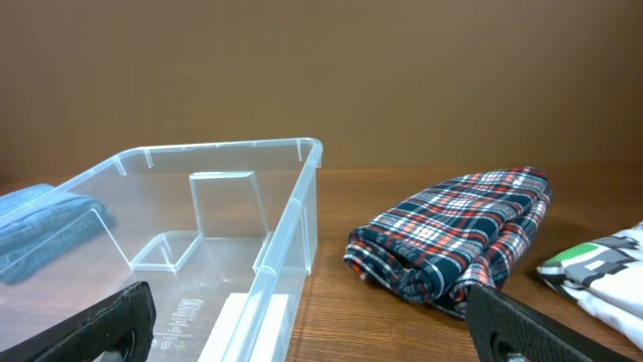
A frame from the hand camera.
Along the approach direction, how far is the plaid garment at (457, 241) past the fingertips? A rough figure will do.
7 inches

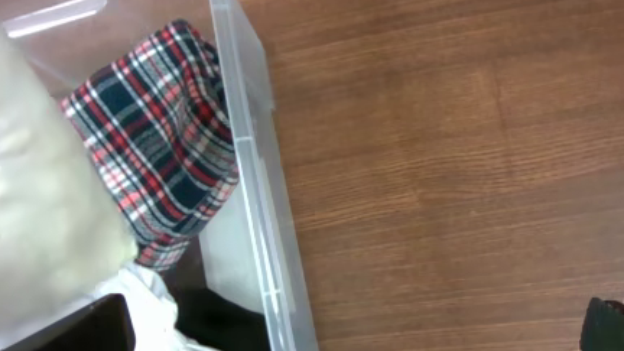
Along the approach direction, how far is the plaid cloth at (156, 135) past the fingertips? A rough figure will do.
9 inches

